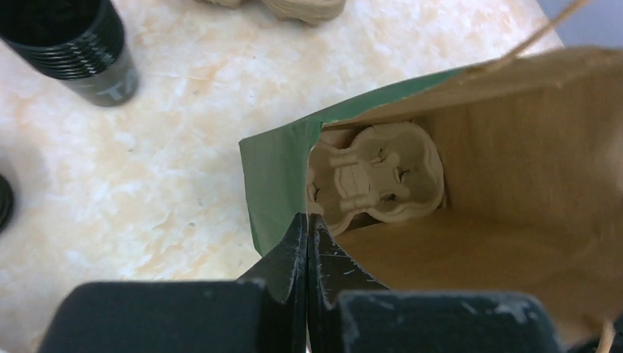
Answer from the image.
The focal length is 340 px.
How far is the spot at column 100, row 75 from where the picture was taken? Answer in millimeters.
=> 305 mm
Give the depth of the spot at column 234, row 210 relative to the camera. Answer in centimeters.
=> 38.8 cm
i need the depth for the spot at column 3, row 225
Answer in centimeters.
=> 32.5 cm
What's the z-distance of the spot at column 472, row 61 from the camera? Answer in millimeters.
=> 500 mm
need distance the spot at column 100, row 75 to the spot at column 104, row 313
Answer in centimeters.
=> 34.0 cm
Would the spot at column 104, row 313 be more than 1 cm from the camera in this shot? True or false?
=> true
